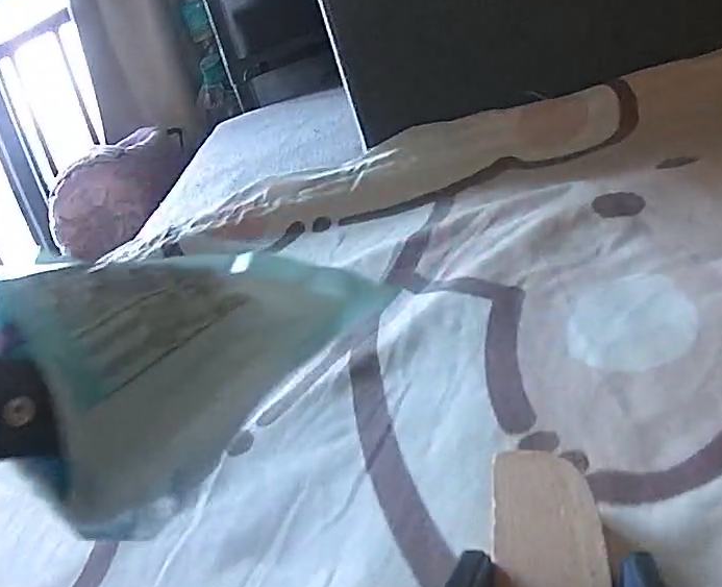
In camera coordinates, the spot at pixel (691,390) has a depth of 0.20 m.
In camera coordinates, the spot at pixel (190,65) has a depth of 1.64 m.
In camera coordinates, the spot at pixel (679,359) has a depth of 0.22 m.
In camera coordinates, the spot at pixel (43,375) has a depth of 0.14 m.
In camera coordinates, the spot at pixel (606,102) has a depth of 0.45 m.
